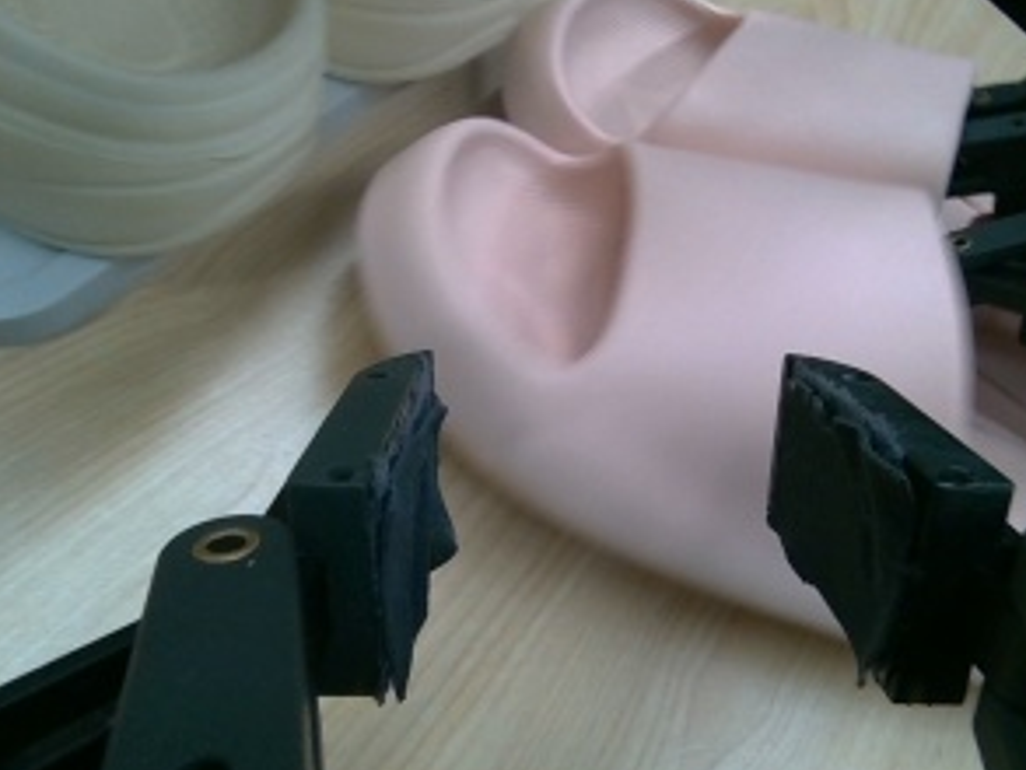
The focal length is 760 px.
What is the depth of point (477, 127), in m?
0.20
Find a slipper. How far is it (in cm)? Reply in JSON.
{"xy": [639, 64], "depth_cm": 24.8}
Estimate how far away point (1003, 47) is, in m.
0.43
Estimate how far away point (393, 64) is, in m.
0.22
